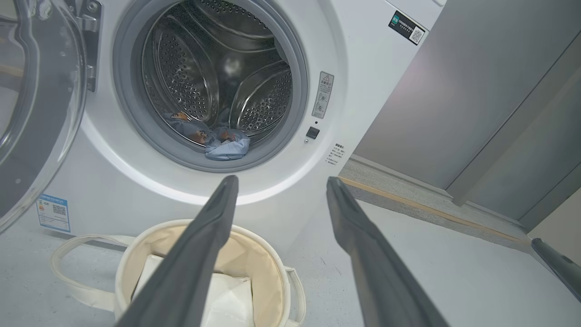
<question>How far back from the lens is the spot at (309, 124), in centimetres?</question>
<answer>45.4 cm</answer>
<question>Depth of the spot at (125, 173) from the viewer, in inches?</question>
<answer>17.7 in</answer>
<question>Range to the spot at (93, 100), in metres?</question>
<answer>0.381 m</answer>
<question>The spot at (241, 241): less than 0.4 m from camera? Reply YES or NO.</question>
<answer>NO</answer>
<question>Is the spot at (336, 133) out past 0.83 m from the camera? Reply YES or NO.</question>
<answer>NO</answer>
